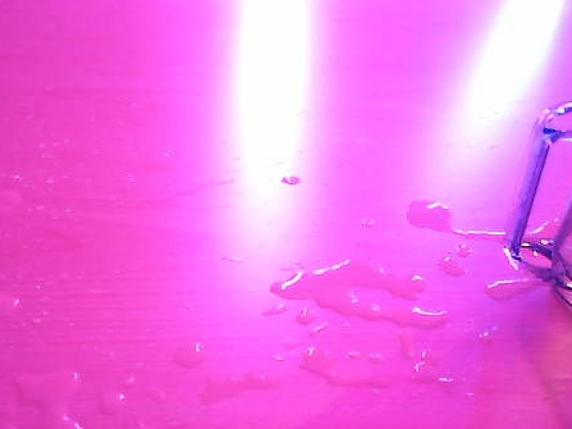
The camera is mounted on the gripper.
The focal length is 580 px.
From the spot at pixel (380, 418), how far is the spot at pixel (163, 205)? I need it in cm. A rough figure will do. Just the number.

19

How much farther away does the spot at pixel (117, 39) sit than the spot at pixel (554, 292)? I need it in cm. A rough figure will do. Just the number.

28

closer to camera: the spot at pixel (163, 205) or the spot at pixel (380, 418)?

spot at pixel (380, 418)

